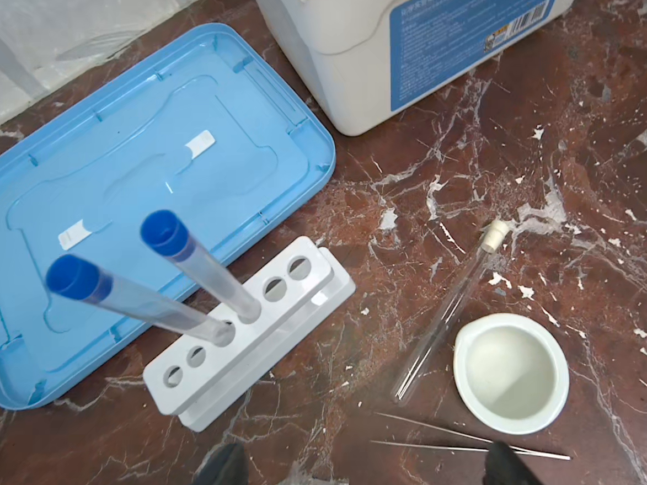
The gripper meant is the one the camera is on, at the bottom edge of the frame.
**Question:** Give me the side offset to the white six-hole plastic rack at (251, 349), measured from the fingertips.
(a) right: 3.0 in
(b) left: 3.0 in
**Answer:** b

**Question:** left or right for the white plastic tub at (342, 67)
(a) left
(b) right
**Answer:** a

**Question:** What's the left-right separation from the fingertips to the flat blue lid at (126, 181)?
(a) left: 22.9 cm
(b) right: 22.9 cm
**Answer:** a

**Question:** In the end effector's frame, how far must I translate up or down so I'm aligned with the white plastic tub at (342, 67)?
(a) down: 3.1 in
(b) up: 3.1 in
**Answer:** b

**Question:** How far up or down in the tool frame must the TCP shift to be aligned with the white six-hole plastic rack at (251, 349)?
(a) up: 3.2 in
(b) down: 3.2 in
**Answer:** b

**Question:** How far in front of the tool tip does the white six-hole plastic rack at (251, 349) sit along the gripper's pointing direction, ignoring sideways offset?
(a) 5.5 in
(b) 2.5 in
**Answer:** a

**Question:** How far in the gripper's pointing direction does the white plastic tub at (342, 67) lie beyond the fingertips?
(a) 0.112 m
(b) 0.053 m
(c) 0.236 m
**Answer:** c

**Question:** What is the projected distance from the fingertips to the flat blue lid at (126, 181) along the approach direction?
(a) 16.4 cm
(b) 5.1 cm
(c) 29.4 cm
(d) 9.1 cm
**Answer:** c

